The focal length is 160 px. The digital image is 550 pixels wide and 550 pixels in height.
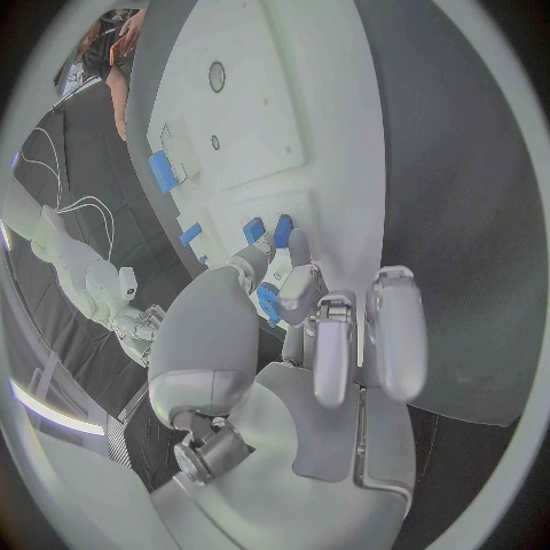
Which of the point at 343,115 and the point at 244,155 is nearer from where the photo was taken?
the point at 343,115

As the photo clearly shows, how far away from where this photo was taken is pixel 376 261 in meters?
0.106

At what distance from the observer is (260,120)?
0.291 ft

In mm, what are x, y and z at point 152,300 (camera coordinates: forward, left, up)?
(954, 946, -147)

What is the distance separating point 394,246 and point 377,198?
0.035 metres

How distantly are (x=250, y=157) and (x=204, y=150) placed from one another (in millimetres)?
75

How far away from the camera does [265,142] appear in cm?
9.7

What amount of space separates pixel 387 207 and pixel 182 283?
4.569ft

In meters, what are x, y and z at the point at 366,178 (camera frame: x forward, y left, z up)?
(0.079, -0.055, 0.049)

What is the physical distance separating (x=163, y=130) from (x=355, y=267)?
0.877 feet

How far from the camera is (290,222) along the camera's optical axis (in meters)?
0.125

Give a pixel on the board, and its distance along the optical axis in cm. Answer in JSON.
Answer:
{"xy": [332, 150], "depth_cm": 8.2}

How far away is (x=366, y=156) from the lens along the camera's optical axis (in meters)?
0.072

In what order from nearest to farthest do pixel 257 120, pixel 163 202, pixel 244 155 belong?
pixel 257 120, pixel 244 155, pixel 163 202

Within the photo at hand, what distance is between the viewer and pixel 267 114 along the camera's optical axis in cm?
8.3

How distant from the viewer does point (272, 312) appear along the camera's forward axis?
245mm

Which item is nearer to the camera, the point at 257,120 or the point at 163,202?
the point at 257,120

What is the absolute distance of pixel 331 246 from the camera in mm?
126
